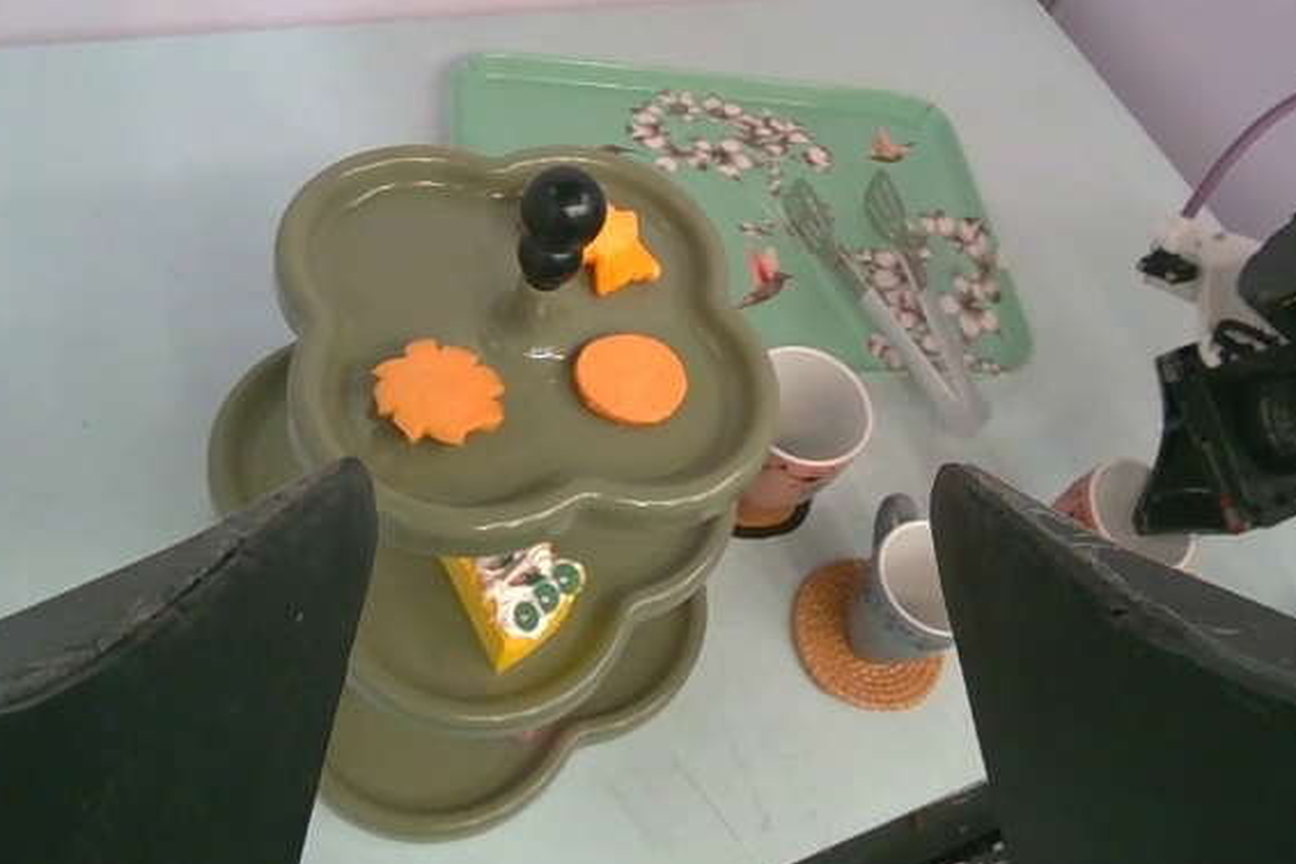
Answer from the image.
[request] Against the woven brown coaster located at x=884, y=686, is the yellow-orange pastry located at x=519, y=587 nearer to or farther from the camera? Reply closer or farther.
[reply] closer
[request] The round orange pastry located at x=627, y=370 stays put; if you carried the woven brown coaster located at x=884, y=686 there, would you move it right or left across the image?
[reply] left
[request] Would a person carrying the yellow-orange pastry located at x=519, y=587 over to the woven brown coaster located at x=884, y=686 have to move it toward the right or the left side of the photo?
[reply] right
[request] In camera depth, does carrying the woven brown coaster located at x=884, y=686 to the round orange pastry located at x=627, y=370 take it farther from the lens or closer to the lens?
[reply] closer
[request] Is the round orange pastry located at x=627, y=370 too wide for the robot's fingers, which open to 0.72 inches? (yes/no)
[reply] yes
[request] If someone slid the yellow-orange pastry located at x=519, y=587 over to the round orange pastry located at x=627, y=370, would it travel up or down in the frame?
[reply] up
